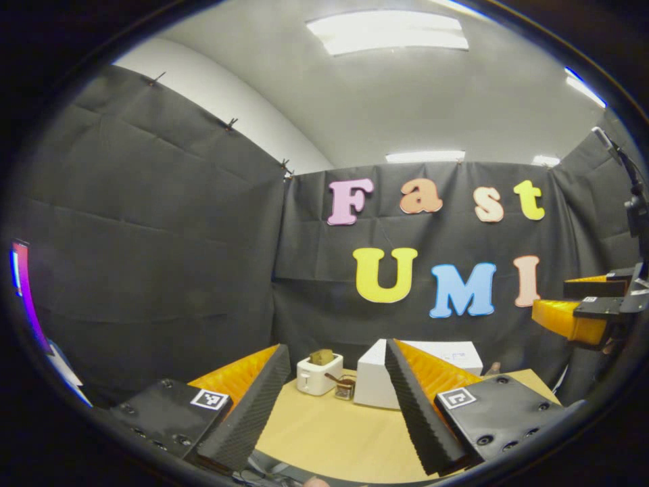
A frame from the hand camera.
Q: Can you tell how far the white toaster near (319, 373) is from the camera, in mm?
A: 692 mm
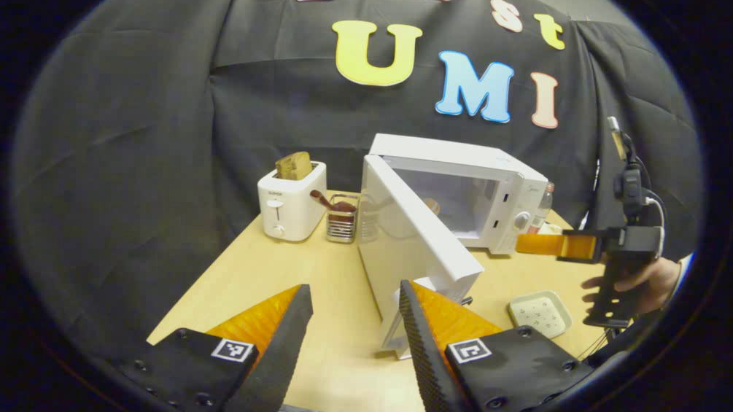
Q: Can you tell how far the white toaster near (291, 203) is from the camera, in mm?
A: 522 mm
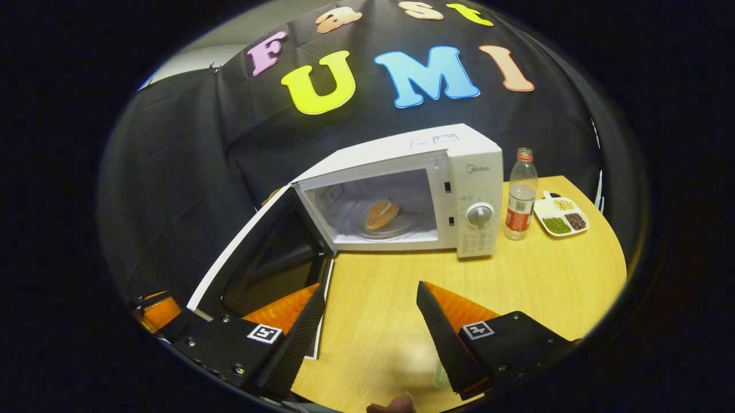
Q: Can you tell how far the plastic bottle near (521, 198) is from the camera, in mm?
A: 257 mm
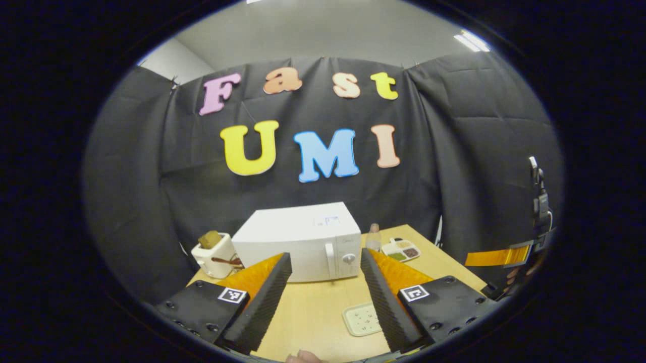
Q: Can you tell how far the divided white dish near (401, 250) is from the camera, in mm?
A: 638 mm
